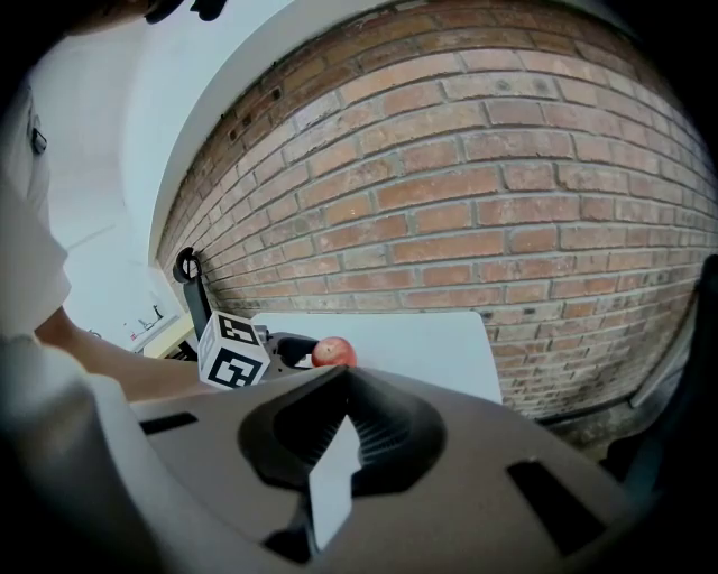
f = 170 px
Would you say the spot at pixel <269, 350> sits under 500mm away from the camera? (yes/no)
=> yes
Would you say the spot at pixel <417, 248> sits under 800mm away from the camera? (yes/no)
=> yes
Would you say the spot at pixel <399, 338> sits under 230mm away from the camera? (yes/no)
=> no
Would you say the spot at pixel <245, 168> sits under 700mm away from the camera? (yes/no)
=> yes
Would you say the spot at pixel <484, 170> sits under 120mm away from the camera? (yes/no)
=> no
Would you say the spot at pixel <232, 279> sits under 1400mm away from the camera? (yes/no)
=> yes
